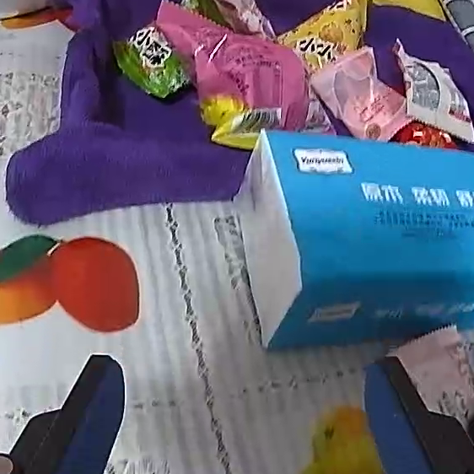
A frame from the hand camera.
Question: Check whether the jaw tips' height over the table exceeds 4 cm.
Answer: Yes.

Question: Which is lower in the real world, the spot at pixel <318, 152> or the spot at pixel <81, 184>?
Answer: The spot at pixel <81, 184>.

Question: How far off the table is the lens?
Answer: 21.2 cm.

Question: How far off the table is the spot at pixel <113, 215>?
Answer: 0.0 cm.

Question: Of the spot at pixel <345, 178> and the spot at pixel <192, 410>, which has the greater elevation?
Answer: The spot at pixel <345, 178>.

